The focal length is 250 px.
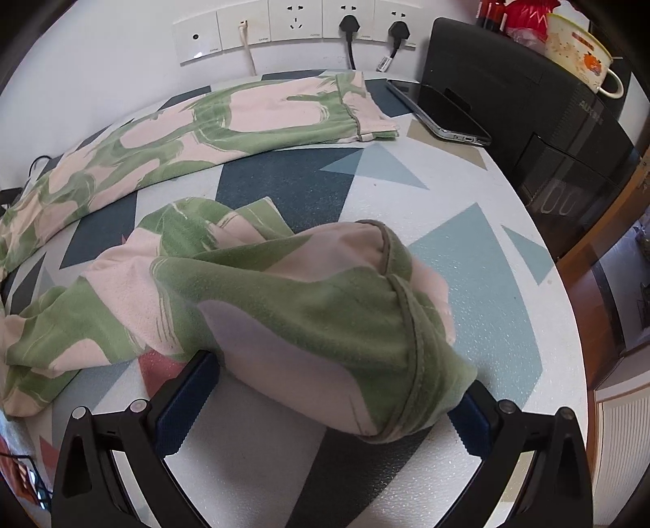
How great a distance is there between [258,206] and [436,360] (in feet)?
0.385

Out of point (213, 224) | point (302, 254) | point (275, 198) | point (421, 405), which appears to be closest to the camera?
point (421, 405)

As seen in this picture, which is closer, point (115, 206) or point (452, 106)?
point (115, 206)

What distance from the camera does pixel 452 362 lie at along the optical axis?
2.66 inches

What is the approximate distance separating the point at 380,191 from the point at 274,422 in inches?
5.75

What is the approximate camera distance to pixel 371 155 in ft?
0.573

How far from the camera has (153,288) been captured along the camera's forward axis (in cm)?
9.2

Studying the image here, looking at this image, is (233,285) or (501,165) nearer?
(233,285)

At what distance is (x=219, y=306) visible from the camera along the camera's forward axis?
0.078 metres

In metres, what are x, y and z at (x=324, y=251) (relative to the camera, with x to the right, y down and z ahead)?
(0.000, -0.009, 0.083)

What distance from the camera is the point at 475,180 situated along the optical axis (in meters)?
0.168

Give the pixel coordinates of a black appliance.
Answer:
(528, 121)

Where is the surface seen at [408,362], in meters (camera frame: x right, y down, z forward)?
(0.024, 0.024, 0.066)

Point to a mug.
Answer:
(581,56)

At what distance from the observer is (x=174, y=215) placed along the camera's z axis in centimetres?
11.0

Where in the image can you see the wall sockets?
(296, 20)

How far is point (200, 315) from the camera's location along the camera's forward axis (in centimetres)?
8.5

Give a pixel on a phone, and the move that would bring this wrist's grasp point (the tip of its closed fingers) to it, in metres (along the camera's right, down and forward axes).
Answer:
(442, 113), offset (0.125, -0.212, 0.075)

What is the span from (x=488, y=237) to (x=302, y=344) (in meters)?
0.143

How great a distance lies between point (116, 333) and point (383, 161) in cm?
20.3

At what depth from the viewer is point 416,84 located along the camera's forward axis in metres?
0.251
